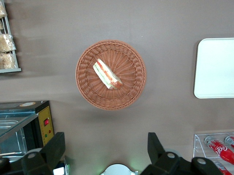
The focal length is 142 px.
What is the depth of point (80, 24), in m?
0.60
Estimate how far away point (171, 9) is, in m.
0.58
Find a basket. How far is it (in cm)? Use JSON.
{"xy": [128, 93], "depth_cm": 64.0}
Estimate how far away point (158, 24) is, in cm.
59.6
